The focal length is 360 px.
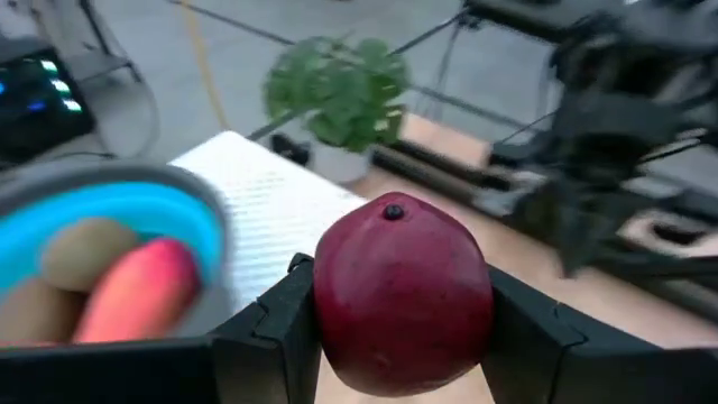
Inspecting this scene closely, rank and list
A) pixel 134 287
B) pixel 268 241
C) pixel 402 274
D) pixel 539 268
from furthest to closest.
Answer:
1. pixel 539 268
2. pixel 268 241
3. pixel 134 287
4. pixel 402 274

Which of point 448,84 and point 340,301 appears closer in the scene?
point 340,301

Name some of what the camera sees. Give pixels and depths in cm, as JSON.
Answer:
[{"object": "dark red ball", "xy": [401, 293], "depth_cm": 7.6}]

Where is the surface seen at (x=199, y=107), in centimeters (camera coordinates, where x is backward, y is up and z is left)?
(-234.3, 63.9, 105.5)

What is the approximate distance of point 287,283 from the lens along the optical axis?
8.6cm

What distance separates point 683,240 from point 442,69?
2.749 m

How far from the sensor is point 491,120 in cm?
228.4

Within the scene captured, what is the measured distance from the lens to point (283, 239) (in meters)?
0.342

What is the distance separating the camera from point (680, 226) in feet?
0.952

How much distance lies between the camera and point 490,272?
3.58 inches

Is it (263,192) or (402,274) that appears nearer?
(402,274)

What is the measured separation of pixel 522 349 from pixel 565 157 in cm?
27.9

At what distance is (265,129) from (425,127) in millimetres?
1628

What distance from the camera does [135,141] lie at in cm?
206.0

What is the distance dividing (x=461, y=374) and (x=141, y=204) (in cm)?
29.7

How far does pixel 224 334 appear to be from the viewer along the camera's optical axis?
0.062m

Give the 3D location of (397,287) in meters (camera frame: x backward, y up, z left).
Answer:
(-0.076, -0.017, -0.007)

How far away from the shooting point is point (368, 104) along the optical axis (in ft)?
1.445
